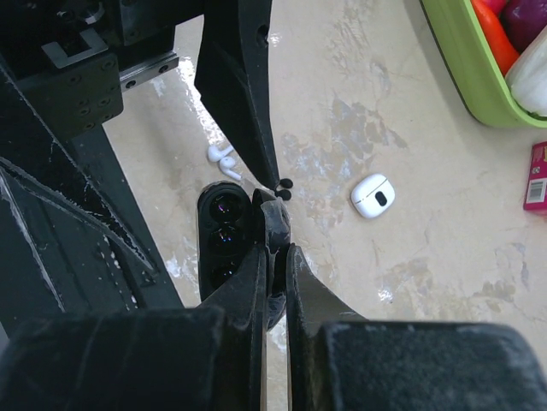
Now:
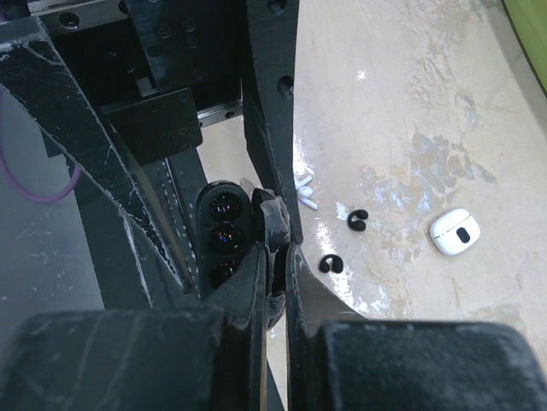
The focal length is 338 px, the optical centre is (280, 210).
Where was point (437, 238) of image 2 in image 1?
[358, 203]
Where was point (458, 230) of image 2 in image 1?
[376, 194]
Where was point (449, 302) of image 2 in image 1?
[370, 262]
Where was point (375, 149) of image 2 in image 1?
[297, 116]
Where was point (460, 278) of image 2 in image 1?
[378, 239]
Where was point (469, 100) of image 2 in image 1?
[383, 67]
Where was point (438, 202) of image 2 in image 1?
[357, 168]
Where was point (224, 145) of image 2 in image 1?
[132, 112]
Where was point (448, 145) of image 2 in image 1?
[365, 112]
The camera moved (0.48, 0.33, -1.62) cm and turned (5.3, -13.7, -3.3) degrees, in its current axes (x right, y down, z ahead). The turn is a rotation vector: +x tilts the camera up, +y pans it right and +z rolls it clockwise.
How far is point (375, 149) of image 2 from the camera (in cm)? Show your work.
In image 1: (297, 116)
Lens distortion: small
Corrected for the turn = (297, 116) rotated by (-5.3, 13.7, 3.3) degrees = (384, 149)
Disparity in x = 384 − 375 = 9 px, too small to triangulate
Depth ≈ 41.6 cm
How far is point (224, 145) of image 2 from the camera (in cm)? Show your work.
In image 1: (132, 112)
Lens distortion: small
Corrected for the turn = (132, 112) rotated by (-5.3, 13.7, 3.3) degrees = (227, 145)
Disparity in x = 227 − 224 = 3 px, too small to triangulate
Depth ≈ 41.0 cm
